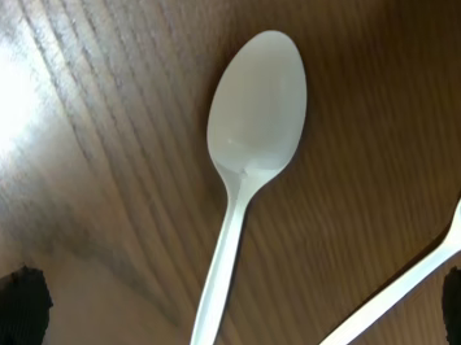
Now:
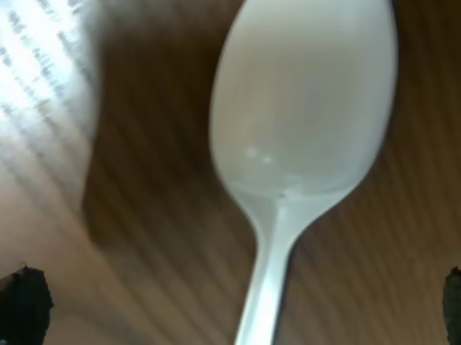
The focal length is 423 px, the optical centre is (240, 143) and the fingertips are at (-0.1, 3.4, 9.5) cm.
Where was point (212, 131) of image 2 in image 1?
[208, 128]
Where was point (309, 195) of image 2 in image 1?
[259, 171]
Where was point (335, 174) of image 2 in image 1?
[274, 158]
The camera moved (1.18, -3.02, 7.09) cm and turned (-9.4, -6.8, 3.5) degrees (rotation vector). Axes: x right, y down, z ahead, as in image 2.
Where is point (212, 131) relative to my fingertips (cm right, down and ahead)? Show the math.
Match in image 1: (208, 128)
Lens distortion: small
Corrected for the turn = (208, 128) rotated by (9.4, 6.8, -3.5) degrees = (255, 58)
Disparity in y = 58 - 131 = -73 px
Pixels from centre = 58 - 143 = -85 px
Depth = (focal length * move down - pixels from centre * move ahead) / disparity = (423 * (-3.02) - (-85) * 7.09) / (-73) = (-1277.46 - (-602.65)) / (-73) = -674.81 / (-73) = 9.2 cm
Right of the camera = (x - centre x) * depth / focal length = (212 - 240) * 9.2 / 423 = -0.6 cm
Down from the camera = (y - centre y) * depth / focal length = (131 - 143) * 9.2 / 423 = -0.3 cm
From the fingertips = (right, down, depth) - fingertips = (-0.6, -0.3, 9.2) - (-0.1, 3.4, 9.5) = (-0.5, -3.7, -0.3) cm
If I closed now, would that point be between the fingertips? no
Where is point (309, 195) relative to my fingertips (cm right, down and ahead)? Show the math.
Match in image 1: (259, 171)
Lens distortion: small
Corrected for the turn = (259, 171) rotated by (9.4, 6.8, -3.5) degrees = (310, 99)
Disparity in y = 99 - 195 = -96 px
Pixels from centre = 99 - 143 = -44 px
Depth = (focal length * move down - pixels from centre * move ahead) / disparity = (423 * (-3.02) - (-44) * 7.09) / (-96) = (-1277.46 - (-311.96)) / (-96) = -965.5 / (-96) = 10.1 cm
Right of the camera = (x - centre x) * depth / focal length = (309 - 240) * 10.1 / 423 = 1.6 cm
Down from the camera = (y - centre y) * depth / focal length = (195 - 143) * 10.1 / 423 = 1.2 cm
From the fingertips = (right, down, depth) - fingertips = (1.6, 1.2, 10.1) - (-0.1, 3.4, 9.5) = (1.7, -2.2, 0.6) cm
If I closed now, would that point be between the fingertips? maybe
